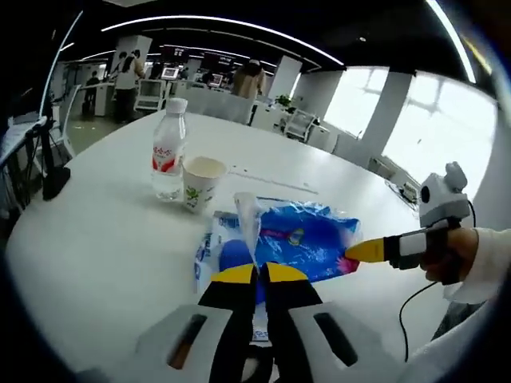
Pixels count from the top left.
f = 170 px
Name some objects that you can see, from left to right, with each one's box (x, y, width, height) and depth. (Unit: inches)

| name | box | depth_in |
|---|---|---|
| white office chair | [134, 79, 32, 31] | 75.1 |
| clear plastic bottle | [152, 98, 36, 103] | 8.3 |
| computer monitor | [161, 67, 18, 13] | 95.3 |
| paper cup | [183, 156, 44, 57] | 9.2 |
| computer monitor | [208, 74, 15, 13] | 105.7 |
| green potted plant | [275, 95, 16, 14] | 128.0 |
| white office chair | [283, 109, 33, 33] | 123.4 |

